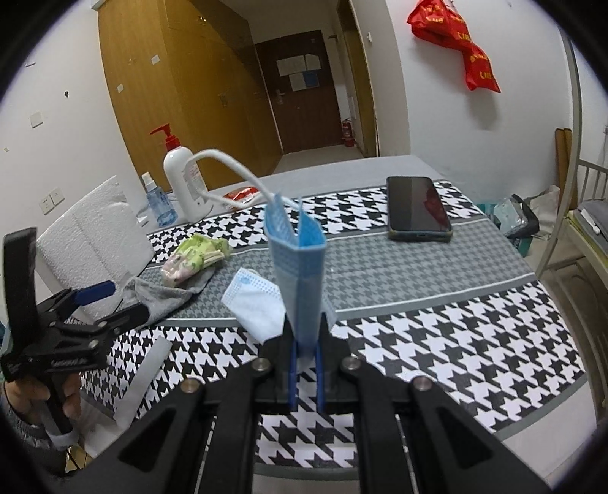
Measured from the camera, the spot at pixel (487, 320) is 14 centimeters away.
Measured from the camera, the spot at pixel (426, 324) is 16 centimeters away.
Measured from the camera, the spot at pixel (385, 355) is 15 centimeters away.
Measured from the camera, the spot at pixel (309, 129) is 338 centimeters away.
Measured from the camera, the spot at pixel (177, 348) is 19 centimeters away.
